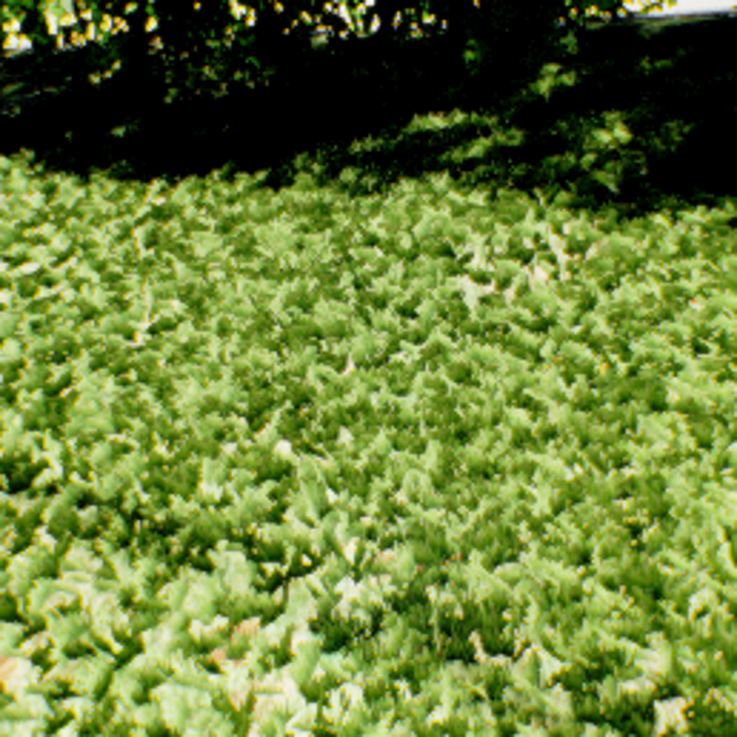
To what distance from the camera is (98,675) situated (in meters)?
2.43

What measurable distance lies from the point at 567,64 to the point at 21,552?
4144 mm

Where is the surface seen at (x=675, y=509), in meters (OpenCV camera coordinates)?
(0.82, 0.37, 2.45)

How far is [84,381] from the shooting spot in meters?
3.69

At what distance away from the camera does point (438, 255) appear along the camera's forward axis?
3915 mm

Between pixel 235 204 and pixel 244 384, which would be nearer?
pixel 244 384

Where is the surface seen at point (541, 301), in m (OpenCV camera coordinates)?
(0.66, -0.26, 3.44)

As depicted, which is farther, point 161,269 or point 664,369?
point 161,269

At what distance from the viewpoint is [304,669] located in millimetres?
2346

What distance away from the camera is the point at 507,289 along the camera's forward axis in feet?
11.9

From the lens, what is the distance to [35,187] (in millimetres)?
5876

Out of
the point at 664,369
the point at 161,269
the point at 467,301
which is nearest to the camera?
the point at 664,369

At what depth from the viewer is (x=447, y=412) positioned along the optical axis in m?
2.94

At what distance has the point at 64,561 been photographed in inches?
113

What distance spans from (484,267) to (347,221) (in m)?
0.88

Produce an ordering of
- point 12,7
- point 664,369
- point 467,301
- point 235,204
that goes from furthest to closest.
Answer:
point 12,7 > point 235,204 > point 467,301 > point 664,369

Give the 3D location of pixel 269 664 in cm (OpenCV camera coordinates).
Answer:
(-25, 76, 240)

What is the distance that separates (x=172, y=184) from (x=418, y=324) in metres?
2.48

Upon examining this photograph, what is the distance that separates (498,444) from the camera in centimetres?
279

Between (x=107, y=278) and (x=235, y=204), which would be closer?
(x=107, y=278)

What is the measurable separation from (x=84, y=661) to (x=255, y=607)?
0.50 meters

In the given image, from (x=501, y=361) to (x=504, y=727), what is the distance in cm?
142

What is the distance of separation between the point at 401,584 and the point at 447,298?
1.48m
